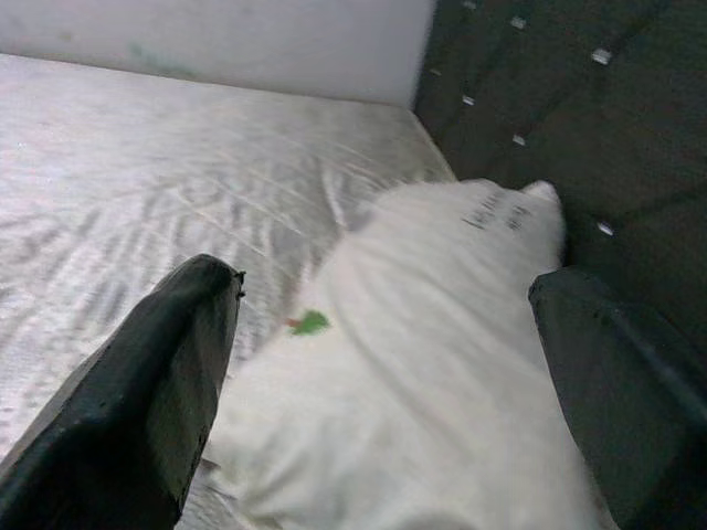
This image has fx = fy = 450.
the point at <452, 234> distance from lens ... 53 cm.
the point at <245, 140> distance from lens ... 106 cm.
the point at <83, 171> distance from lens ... 84 cm.
